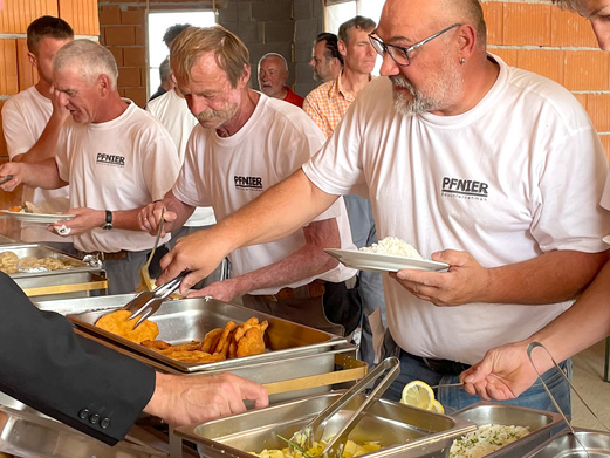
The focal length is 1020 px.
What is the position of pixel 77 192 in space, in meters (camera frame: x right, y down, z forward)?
(-0.86, -0.14, 3.86)

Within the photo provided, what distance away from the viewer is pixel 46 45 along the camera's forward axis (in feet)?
12.6

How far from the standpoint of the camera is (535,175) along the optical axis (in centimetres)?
213

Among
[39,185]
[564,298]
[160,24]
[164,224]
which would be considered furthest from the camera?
[160,24]

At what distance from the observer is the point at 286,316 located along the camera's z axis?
10.7ft

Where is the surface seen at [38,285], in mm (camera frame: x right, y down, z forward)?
(-761, 161, 2884)

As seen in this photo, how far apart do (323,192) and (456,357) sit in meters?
0.54

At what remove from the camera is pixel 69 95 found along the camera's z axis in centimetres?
356

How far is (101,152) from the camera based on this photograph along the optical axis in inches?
149

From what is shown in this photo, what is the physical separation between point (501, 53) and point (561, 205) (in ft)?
10.4

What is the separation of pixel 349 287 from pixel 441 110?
46.1 inches

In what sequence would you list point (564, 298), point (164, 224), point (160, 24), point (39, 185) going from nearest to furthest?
point (564, 298) < point (164, 224) < point (39, 185) < point (160, 24)

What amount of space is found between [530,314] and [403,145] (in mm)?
464

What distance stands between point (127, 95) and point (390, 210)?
7.44 m

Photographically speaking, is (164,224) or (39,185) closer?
(164,224)

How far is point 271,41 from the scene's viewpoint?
9411 mm

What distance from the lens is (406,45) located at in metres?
2.15

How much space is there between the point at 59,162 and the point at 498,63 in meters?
2.17

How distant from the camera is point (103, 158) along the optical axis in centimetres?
377

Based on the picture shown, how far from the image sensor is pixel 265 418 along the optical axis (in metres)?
1.42

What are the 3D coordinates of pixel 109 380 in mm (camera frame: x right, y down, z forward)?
(-268, 207, 1383)

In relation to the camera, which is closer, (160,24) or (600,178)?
(600,178)

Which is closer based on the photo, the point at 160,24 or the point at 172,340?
the point at 172,340
